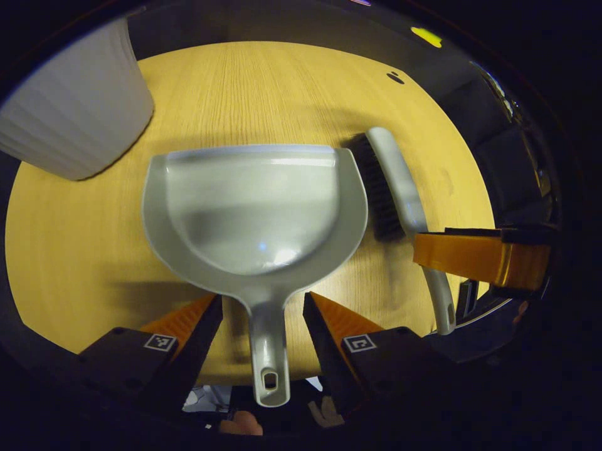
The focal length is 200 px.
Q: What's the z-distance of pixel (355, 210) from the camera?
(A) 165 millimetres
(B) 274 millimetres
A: A
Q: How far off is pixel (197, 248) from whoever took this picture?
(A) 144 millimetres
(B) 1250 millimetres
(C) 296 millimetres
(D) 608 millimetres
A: A
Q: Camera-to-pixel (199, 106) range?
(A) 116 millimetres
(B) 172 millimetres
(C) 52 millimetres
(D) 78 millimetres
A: B
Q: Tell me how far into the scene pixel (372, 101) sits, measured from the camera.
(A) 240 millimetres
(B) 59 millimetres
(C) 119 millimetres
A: A
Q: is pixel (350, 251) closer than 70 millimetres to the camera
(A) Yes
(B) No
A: B
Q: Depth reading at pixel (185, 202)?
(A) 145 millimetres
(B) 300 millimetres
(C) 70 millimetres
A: A
